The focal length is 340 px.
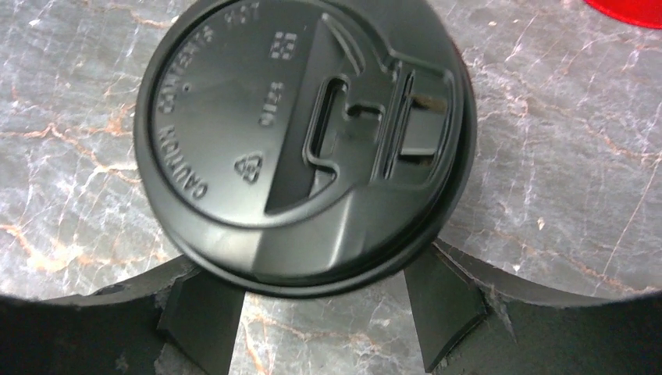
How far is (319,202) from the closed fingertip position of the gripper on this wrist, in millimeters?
77

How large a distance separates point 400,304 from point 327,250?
11.0 cm

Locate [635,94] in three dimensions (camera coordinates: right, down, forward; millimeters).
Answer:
(151, -46, 165)

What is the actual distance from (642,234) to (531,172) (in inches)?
2.15

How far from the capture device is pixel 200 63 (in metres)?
0.085

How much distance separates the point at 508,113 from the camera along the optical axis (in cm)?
17.3

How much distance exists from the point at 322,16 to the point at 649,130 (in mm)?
176

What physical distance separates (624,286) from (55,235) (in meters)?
0.303

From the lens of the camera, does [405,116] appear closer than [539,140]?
Yes

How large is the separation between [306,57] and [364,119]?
2.1 cm

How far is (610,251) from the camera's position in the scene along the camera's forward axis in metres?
0.156

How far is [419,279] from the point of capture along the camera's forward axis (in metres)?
0.118

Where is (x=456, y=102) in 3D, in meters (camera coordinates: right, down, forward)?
(0.028, -0.019, 0.074)

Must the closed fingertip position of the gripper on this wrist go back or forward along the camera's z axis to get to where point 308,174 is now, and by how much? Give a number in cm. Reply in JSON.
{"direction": "back", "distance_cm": 7.3}

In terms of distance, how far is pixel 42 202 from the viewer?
206 mm

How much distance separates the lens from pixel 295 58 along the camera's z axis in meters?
0.080

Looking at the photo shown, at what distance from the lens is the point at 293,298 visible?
0.078 m

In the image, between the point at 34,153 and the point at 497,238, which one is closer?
the point at 497,238

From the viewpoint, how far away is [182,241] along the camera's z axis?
3.14 inches

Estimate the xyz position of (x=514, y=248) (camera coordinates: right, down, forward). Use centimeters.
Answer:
(9.0, 2.9, 16.2)

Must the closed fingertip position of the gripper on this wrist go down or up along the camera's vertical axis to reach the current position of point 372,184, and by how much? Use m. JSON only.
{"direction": "up", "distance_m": 0.018}

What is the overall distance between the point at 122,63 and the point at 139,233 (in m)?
0.110

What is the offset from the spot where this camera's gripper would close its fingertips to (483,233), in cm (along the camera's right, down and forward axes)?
(7.7, 0.6, 1.6)

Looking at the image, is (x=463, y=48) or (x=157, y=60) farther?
(x=463, y=48)

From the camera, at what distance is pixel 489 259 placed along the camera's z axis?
163mm

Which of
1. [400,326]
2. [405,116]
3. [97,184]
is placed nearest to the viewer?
[405,116]

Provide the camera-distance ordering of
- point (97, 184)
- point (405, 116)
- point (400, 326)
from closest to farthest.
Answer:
point (405, 116), point (400, 326), point (97, 184)
